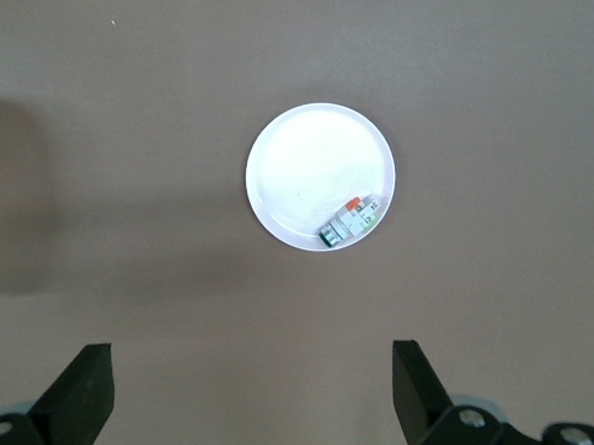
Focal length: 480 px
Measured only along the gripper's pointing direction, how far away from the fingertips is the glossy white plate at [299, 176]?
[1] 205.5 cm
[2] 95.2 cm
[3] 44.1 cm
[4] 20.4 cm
3
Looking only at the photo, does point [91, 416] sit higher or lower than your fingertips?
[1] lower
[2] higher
1
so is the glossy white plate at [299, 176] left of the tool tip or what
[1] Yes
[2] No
2
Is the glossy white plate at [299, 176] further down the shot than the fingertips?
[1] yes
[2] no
2
